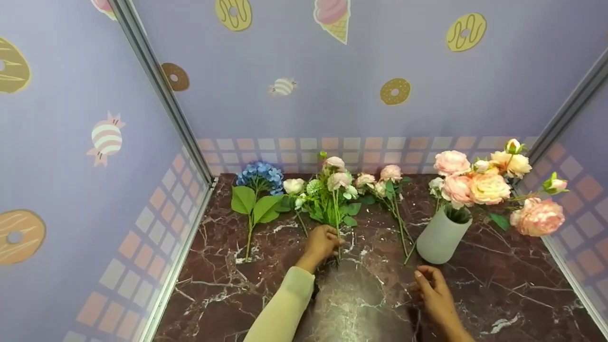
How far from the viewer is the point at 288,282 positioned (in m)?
0.575

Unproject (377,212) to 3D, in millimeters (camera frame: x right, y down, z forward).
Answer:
(247, 127, 869)

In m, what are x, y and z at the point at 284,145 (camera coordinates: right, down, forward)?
(-0.082, -0.112, 0.927)

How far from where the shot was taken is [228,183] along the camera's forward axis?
1006 mm

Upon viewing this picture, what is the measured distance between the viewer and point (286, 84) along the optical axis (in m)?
0.751

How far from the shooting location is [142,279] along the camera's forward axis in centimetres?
70.2

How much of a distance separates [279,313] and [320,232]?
224 millimetres

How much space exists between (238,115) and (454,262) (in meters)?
0.818

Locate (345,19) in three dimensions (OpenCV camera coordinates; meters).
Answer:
(0.097, -0.389, 0.620)

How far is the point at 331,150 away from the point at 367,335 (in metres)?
0.575

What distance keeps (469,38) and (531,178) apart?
58.6cm

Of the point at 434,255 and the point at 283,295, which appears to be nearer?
the point at 283,295

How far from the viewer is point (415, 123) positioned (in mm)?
833

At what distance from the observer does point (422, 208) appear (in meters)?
0.870

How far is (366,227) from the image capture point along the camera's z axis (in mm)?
827

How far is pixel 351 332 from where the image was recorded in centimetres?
62.7

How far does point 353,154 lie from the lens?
3.067 feet

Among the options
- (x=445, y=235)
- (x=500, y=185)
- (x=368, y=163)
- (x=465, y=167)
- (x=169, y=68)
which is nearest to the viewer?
(x=500, y=185)

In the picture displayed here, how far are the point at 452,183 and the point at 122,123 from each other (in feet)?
2.659

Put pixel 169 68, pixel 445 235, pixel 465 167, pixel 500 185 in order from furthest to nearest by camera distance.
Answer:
1. pixel 169 68
2. pixel 445 235
3. pixel 465 167
4. pixel 500 185

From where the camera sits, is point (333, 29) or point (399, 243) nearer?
point (333, 29)

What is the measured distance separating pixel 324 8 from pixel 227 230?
71.6 cm

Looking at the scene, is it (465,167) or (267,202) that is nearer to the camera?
(465,167)
